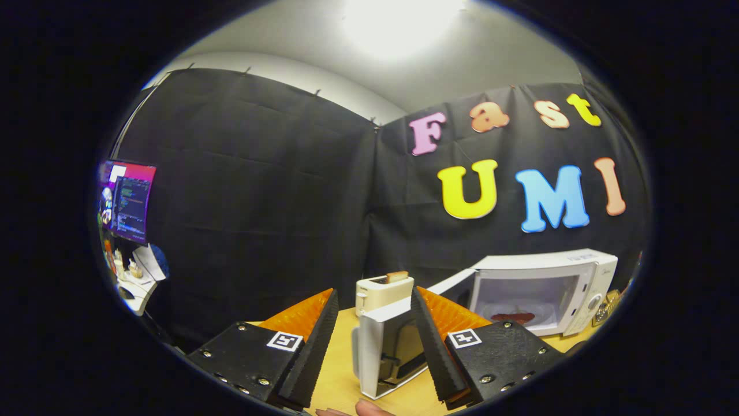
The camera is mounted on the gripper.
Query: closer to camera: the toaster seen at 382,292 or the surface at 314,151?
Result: The toaster seen at 382,292
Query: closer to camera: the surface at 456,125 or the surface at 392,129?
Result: The surface at 456,125
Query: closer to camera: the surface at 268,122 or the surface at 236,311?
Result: The surface at 236,311
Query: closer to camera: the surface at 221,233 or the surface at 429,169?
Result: The surface at 221,233
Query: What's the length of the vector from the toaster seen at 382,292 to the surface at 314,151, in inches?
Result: 35.6 inches
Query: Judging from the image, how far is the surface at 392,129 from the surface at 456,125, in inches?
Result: 19.9 inches
